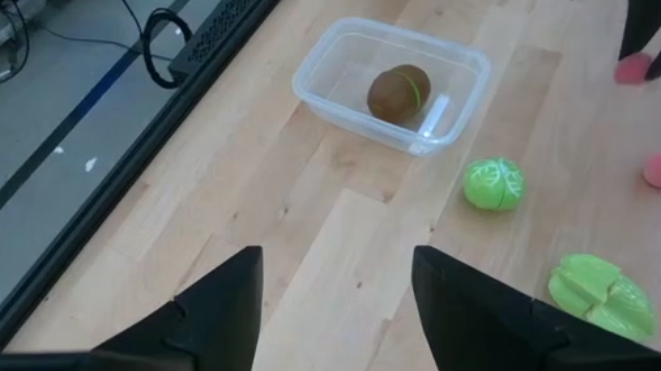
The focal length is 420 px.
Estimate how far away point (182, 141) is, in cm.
47.0
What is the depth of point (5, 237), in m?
1.448
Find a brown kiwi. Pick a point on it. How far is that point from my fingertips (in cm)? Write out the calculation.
Where the fingertips would meet: pixel (341, 268), depth ≈ 11.0 cm
Brown kiwi: pixel (399, 92), depth ≈ 40.5 cm
Ahead = object depth − fingertip depth = 40.5 − 11.0 = 29.5 cm
Right of the fingertips ≈ 8.2 cm
Down from the fingertips ≈ -11.7 cm
Total distance = √(ahead² + right² + down²) = √(29.5² + 8.2² + (-11.7)²) = 32.8 cm
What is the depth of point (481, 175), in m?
0.359
